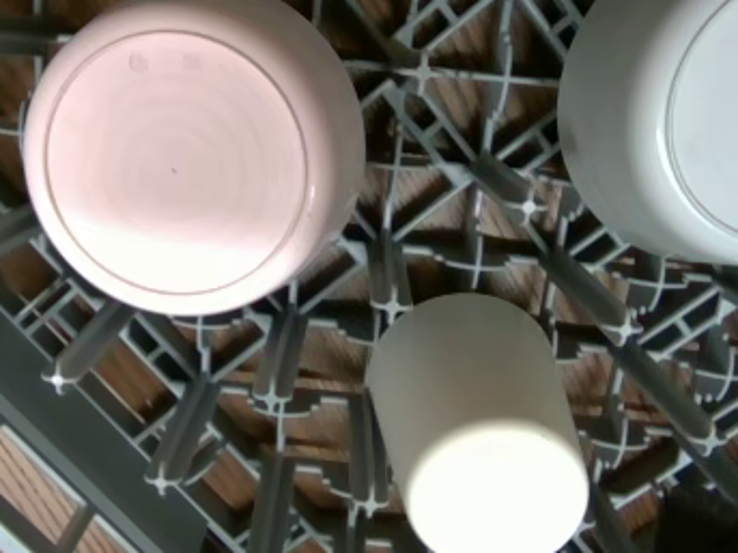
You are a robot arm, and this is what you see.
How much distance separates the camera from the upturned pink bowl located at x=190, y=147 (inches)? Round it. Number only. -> 8
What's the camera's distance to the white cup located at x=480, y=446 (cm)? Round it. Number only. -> 21
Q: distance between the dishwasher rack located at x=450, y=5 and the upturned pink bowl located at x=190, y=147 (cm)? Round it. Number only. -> 13
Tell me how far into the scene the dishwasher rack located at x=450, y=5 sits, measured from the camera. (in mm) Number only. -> 276
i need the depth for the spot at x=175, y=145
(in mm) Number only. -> 204
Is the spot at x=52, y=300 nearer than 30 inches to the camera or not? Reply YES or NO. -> YES
